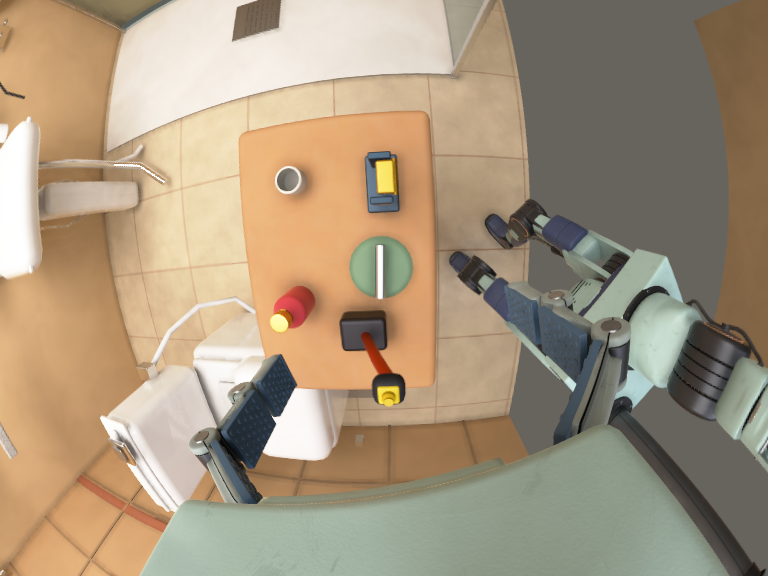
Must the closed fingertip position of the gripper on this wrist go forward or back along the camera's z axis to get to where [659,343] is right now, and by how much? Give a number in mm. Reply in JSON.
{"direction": "forward", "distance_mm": 105}

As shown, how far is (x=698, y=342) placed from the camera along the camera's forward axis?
0.664 feet

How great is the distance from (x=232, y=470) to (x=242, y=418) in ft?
0.13

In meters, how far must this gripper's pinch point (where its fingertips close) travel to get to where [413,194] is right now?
0.42

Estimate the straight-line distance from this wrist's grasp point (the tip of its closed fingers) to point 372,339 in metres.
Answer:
0.35

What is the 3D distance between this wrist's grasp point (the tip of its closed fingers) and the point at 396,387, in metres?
0.21

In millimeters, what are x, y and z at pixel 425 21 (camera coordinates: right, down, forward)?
(207, -1328, 1020)

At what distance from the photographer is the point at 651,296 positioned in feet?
1.03

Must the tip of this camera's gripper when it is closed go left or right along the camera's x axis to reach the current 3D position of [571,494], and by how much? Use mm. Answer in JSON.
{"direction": "right", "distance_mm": 20}

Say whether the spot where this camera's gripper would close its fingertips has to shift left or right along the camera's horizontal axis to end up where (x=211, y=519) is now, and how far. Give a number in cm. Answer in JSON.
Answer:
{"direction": "left", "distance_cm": 4.1}

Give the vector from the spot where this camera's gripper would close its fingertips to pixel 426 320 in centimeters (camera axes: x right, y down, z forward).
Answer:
(8.1, 3.6, 42.6)

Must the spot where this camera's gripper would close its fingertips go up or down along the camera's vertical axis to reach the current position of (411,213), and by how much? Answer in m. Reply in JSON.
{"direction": "up", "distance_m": 0.171}

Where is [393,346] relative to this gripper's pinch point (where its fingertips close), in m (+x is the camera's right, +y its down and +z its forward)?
(0.014, 0.093, 0.443)

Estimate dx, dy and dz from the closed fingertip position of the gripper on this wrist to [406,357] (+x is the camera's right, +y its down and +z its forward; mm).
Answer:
(42, 119, 449)

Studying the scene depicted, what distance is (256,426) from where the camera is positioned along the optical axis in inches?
4.78

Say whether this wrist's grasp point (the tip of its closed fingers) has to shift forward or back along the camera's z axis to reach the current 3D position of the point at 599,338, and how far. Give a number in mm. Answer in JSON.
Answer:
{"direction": "back", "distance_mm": 87}

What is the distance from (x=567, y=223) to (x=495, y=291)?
0.28m

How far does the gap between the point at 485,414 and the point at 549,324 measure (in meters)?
1.76

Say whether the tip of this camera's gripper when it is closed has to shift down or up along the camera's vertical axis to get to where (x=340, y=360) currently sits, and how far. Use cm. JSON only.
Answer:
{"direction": "down", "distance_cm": 12.8}

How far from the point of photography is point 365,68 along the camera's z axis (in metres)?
1.11
